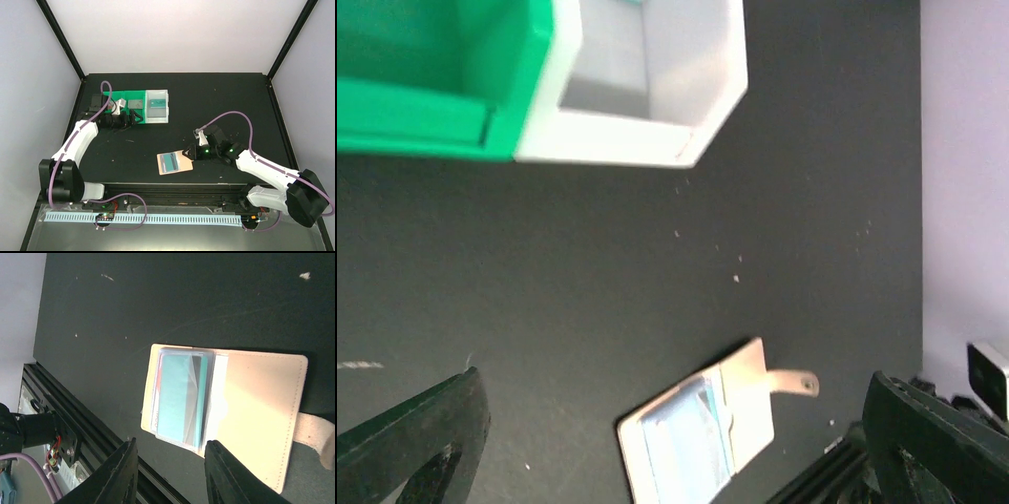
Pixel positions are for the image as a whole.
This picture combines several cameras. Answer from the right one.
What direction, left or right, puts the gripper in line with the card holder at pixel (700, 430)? For the card holder at pixel (700, 430), it's right.
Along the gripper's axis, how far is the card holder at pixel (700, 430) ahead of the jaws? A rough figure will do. About 0.16 metres along the axis.
